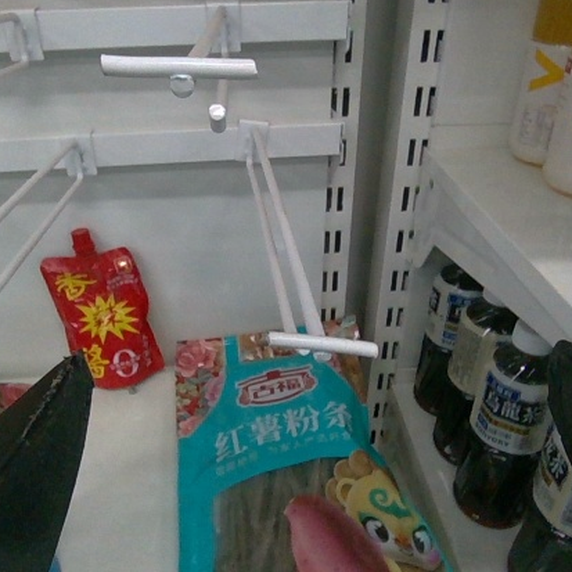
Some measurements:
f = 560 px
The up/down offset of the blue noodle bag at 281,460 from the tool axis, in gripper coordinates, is 0.31 m down.
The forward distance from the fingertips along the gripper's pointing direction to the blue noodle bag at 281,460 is 0.23 m.
